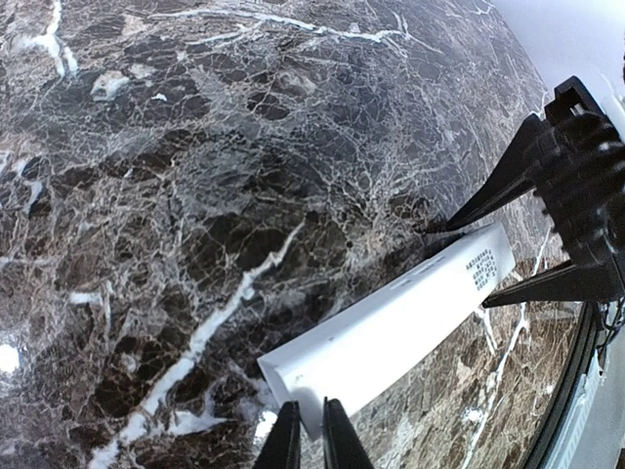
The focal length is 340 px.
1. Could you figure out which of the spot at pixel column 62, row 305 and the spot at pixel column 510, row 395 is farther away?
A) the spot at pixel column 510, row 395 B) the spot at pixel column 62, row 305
A)
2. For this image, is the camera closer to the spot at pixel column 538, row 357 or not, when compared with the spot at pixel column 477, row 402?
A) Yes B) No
B)
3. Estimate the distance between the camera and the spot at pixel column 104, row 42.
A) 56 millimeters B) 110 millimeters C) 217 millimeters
B)
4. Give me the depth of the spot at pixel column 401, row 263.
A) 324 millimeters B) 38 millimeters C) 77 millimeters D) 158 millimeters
D)
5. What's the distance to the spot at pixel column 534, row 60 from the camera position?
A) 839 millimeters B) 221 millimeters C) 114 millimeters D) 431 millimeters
D)
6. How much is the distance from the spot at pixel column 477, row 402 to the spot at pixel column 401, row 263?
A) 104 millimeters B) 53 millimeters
A)
